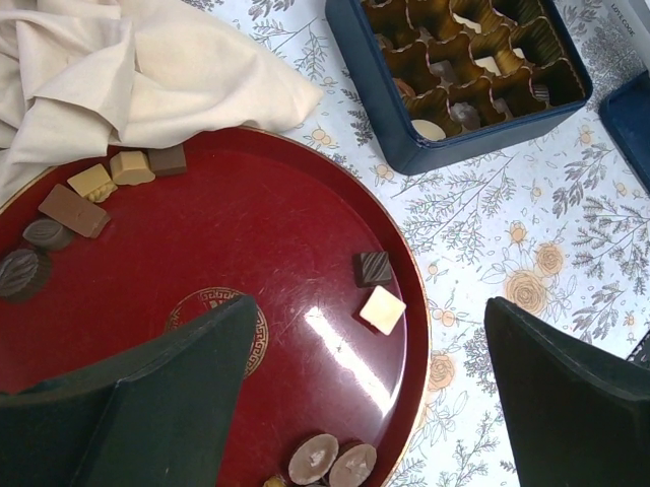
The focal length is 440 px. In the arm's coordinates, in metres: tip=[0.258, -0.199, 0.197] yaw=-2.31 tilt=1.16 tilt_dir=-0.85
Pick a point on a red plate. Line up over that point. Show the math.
Red plate: pixel (253, 225)
Where the gripper would land: (308, 338)
Error right in the image ≈ -0.046 m
Error up in the image ≈ 0.081 m
Image right, in the arm's axes = (cos(yaw), sin(yaw)) = (cos(-2.31), sin(-2.31)) = (-0.674, -0.739)
Image up, in the arm's axes = (-sin(yaw), cos(yaw)) = (0.739, -0.674)
Move = error right × image right + error up × image up = -0.046 × (-0.674, -0.739) + 0.081 × (0.739, -0.674) = (0.091, -0.021) m
New position = tip + move = (0.258, -0.199) + (0.091, -0.021) = (0.349, -0.220) m
Distance to move = √(0.091² + (-0.021)²) = 0.093 m
Lined up already (within 0.02 m)? 0.093 ≥ 0.02, so no
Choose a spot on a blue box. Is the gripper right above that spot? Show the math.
Blue box: pixel (414, 154)
Where the gripper would land: (308, 338)
Error right in the image ≈ 0.069 m
Error up in the image ≈ 0.138 m
Image right, in the arm's axes = (cos(yaw), sin(yaw)) = (cos(-2.31), sin(-2.31)) = (-0.674, -0.739)
Image up, in the arm's axes = (-sin(yaw), cos(yaw)) = (0.739, -0.674)
Move = error right × image right + error up × image up = 0.069 × (-0.674, -0.739) + 0.138 × (0.739, -0.674) = (0.055, -0.144) m
New position = tip + move = (0.258, -0.199) + (0.055, -0.144) = (0.313, -0.343) m
Distance to move = √(0.055² + (-0.144)²) = 0.154 m
Lined up (within 0.02 m)? 0.154 ≥ 0.02, so no
